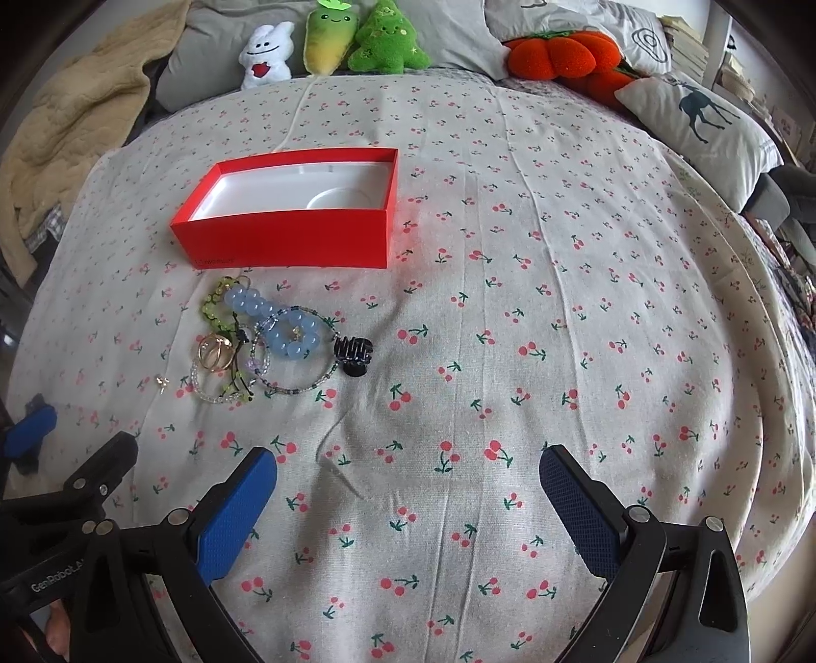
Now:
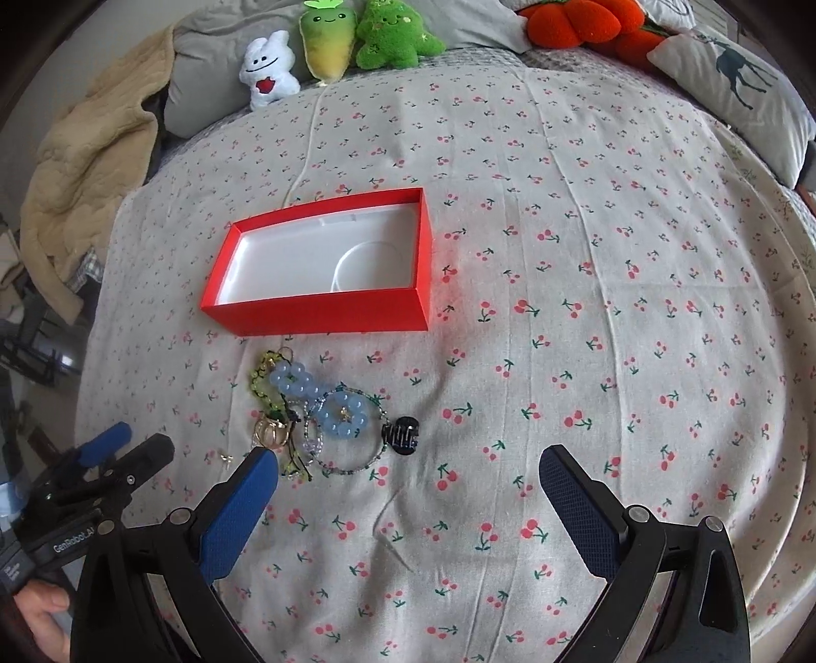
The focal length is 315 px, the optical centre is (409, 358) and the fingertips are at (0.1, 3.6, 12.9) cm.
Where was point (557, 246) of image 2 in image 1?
[510, 217]
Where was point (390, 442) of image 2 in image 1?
[343, 356]
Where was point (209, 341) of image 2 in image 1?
[167, 271]
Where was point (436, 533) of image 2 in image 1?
[390, 453]
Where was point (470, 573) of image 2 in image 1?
[431, 500]
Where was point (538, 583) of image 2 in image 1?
[509, 514]
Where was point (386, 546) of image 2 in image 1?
[332, 472]
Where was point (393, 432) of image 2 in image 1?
[347, 345]
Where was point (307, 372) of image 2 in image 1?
[262, 298]
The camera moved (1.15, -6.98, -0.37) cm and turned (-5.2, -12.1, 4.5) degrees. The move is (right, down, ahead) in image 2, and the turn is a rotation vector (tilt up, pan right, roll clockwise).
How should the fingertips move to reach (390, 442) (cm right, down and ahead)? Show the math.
Same point in image 1: (343, 356)
Lens distortion: small
Without the rotation = (343, 356) rotated by (5.2, 12.1, -4.5) degrees = (409, 330)
Disparity in y = 330 - 442 = -112 px
Pixels from centre = 330 - 358 = -28 px
Depth = (focal length × move down - pixels from centre × move ahead) / disparity = (315 × (-6.98) - (-28) × (-0.37)) / (-112) = (-2198.7 - 10.36) / (-112) = -2209.06 / (-112) = 19.7 cm
Right of the camera = (x - centre x) × depth / focal length = (390 - 409) × 19.7 / 315 = -1.2 cm
Down from the camera = (y - centre y) × depth / focal length = (442 - 358) × 19.7 / 315 = 5.3 cm
From the fingertips = (right, down, depth) - fingertips = (-1.2, 5.3, 19.7) - (0.1, 3.6, 12.9) = (-1.3, 1.7, 6.8) cm
Between the fingers? no
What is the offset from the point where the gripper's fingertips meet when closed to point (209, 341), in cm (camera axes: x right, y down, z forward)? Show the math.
Same point in image 1: (167, 271)
Lens distortion: too large to triangulate
Depth by eye ≈ 25.9 cm
Right of the camera ≈ -19.3 cm
Down from the camera ≈ -1.7 cm
From the fingertips = (right, down, depth) - fingertips = (-19.3, -1.7, 25.9) - (0.1, 3.6, 12.9) = (-19.4, -5.3, 13.0) cm
Between the fingers? no
